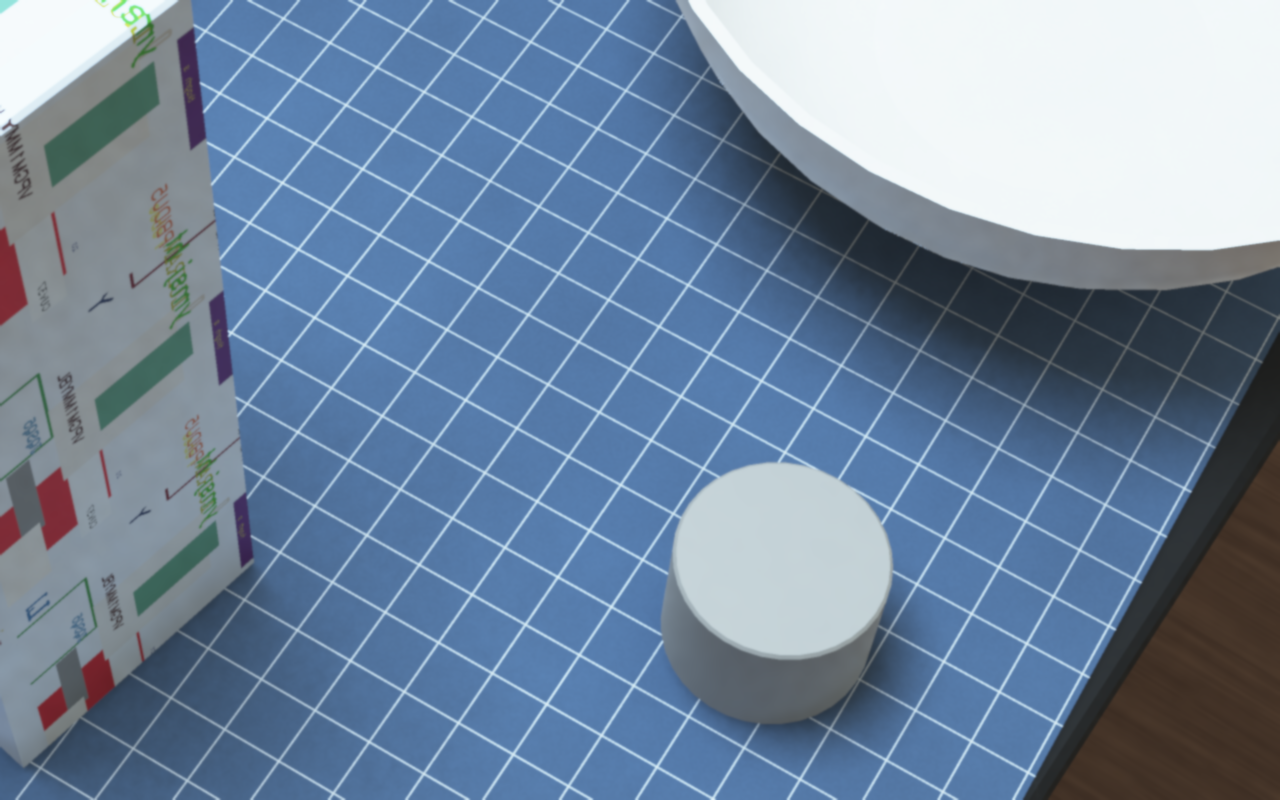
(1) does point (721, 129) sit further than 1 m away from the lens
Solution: nope
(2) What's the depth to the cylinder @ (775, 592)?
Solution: 0.507 m
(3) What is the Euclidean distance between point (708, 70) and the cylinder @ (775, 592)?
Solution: 0.147 m
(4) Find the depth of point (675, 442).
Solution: 0.557 m
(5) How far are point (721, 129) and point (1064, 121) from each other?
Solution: 0.076 m
